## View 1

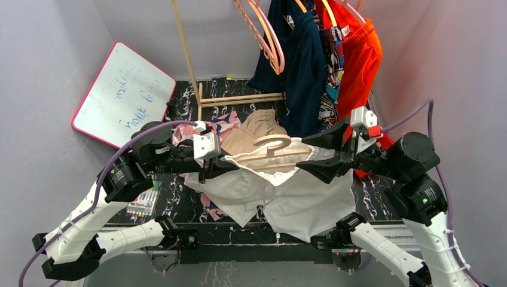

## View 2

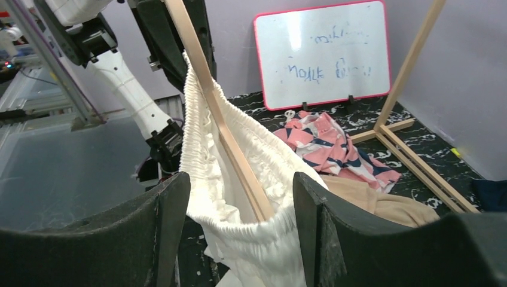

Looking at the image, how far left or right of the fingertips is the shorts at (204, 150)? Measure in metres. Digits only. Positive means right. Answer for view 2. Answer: -0.034
